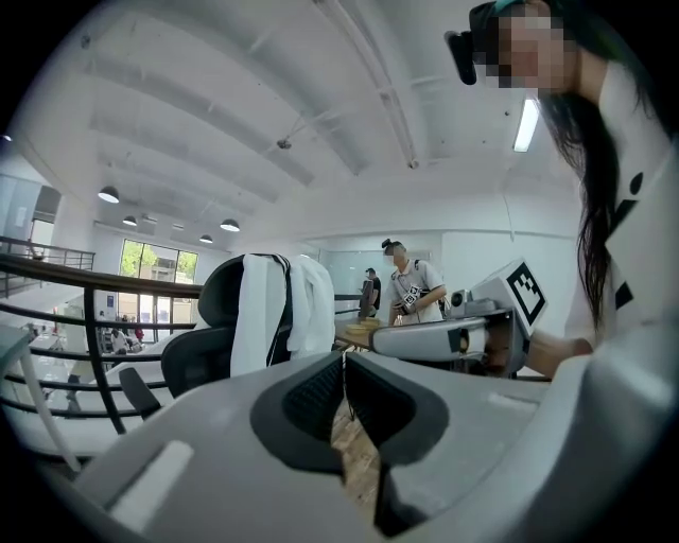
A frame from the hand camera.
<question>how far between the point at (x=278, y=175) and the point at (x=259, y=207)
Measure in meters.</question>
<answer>Estimated: 1.84 m.</answer>
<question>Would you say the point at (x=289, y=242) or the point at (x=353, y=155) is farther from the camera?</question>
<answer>That would be the point at (x=289, y=242).</answer>
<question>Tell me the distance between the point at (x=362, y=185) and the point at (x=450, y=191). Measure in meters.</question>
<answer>Approximately 1.68 m.</answer>
